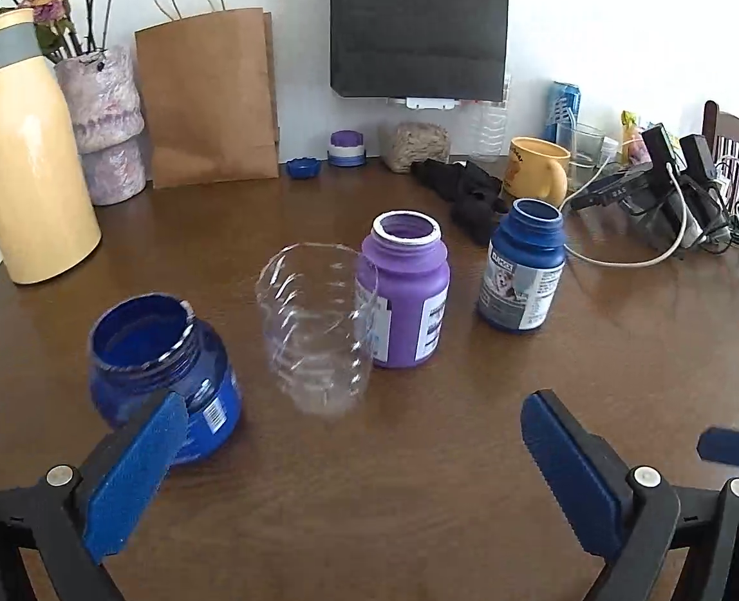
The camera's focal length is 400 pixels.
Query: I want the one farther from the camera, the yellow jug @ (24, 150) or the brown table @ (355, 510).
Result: The yellow jug
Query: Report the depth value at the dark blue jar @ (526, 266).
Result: Approx. 274 mm
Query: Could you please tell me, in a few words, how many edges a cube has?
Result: Twelve edges.
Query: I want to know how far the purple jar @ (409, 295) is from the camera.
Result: Approx. 240 mm
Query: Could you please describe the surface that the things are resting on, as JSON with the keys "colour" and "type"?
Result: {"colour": "brown", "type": "tabletop"}
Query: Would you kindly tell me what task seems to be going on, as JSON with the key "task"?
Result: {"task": "a two-fingered gripper seems to be handling or arranging open containers"}
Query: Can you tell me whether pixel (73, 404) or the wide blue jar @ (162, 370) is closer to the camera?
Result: The wide blue jar @ (162, 370)
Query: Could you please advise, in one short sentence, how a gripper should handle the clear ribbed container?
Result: Please grip it gently by its sides, as its thin walls could be crushed.
